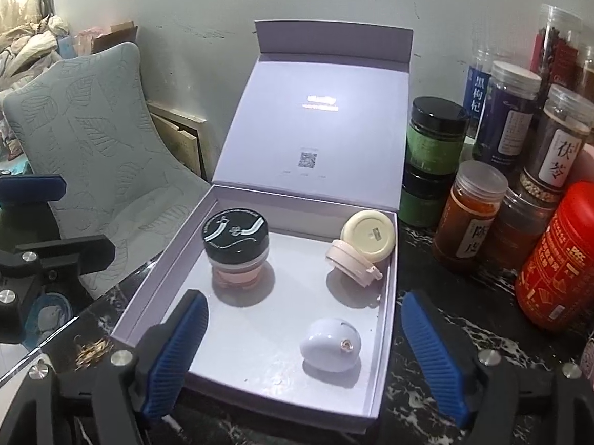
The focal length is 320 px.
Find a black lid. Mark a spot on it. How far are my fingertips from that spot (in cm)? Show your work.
Where the fingertips would meet: at (307, 295), depth ≈ 12.9 cm
Black lid: at (234, 237), depth ≈ 30.0 cm
Ahead = object depth - fingertip depth = 30.0 - 12.9 = 17.1 cm
Right of the fingertips ≈ -6.9 cm
Down from the fingertips ≈ -0.9 cm
Distance = √(ahead² + right² + down²) = √(17.1² + (-6.9)² + (-0.9)²) = 18.5 cm
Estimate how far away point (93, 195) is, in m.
0.71
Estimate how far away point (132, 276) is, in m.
0.34
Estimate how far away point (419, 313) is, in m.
0.09
